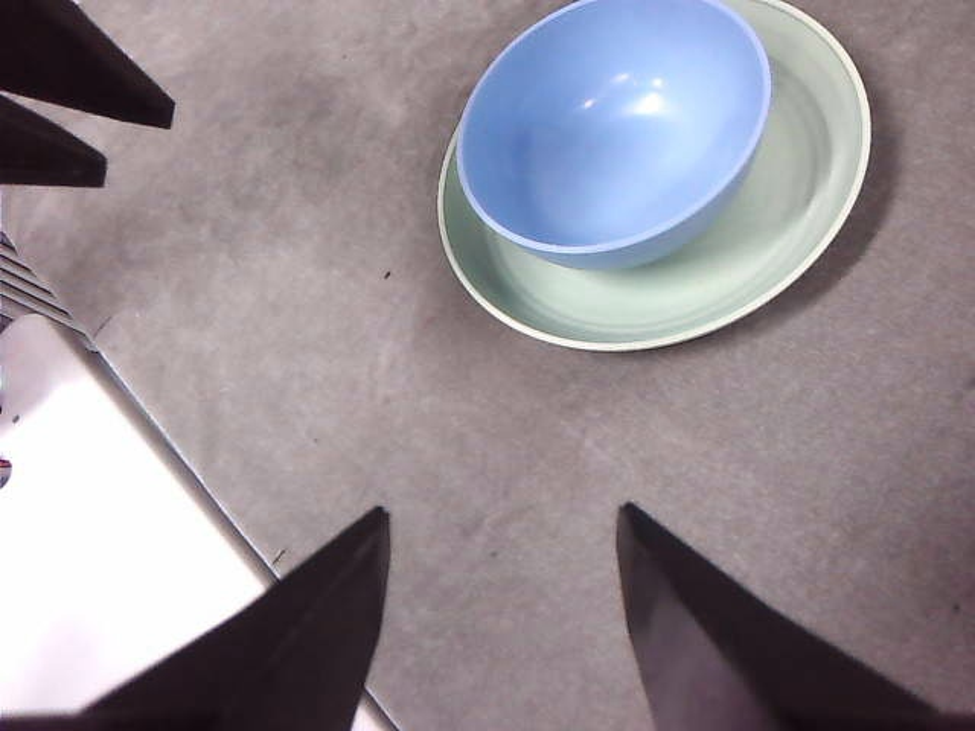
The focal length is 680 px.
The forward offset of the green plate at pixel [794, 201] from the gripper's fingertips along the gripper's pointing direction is 206 millimeters.
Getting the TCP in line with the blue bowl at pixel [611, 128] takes 57 millimeters right and 57 millimeters up.
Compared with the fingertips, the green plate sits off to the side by 130 millimeters right.
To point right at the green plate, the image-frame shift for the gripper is up.
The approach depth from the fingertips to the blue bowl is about 266 millimeters.
